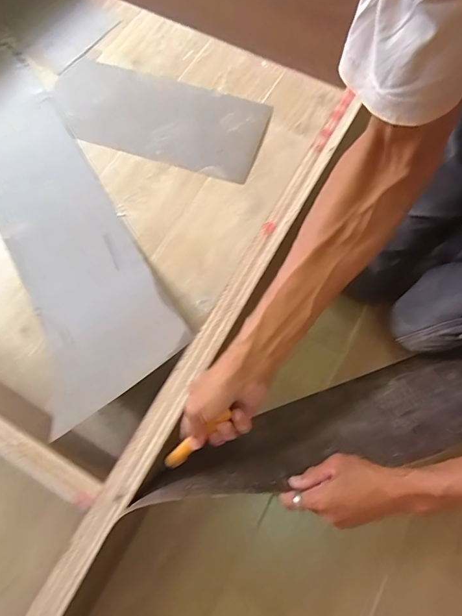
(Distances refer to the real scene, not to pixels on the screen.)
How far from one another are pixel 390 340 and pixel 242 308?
1.156 ft

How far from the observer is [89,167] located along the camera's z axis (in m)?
0.875

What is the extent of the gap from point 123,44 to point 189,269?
2.144 ft

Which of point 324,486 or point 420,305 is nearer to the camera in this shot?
point 324,486

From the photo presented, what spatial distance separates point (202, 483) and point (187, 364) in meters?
0.146

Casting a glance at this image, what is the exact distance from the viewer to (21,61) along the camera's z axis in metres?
0.977

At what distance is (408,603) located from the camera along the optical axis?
0.629 metres

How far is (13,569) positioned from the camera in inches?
24.35

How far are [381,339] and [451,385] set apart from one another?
0.492ft

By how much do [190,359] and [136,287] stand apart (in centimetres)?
30.5

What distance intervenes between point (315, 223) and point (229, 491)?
0.324 metres

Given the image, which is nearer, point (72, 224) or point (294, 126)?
point (72, 224)

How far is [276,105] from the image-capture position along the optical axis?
0.929 metres

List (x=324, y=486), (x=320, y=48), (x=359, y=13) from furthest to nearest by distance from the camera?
(x=320, y=48) > (x=324, y=486) > (x=359, y=13)

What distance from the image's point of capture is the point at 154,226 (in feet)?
2.720

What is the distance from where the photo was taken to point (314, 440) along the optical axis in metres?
0.590

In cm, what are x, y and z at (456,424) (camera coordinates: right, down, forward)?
(31.5, 16.2, 54.9)

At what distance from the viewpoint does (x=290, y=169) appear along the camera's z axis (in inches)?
34.42

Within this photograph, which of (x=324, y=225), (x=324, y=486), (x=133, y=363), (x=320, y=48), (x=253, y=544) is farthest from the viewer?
(x=320, y=48)

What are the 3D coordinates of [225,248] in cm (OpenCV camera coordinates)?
(-1.1, -12.1, 81.0)

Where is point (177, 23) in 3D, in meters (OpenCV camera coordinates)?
(-0.140, -0.745, 1.032)

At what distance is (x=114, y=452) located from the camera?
674 mm

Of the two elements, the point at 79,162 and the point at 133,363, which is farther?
the point at 79,162
